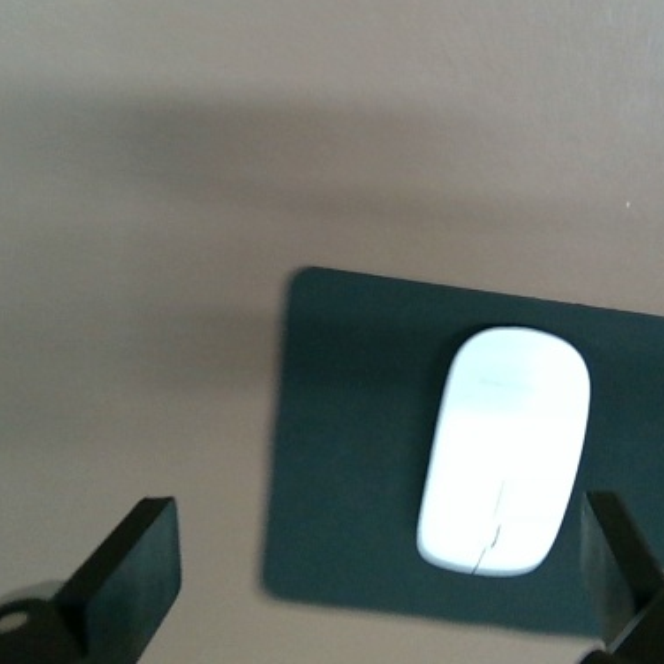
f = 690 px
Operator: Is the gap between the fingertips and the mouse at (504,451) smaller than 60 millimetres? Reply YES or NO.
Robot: NO
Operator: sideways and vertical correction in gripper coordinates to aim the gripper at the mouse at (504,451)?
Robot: 41 millimetres to the right and 28 millimetres down
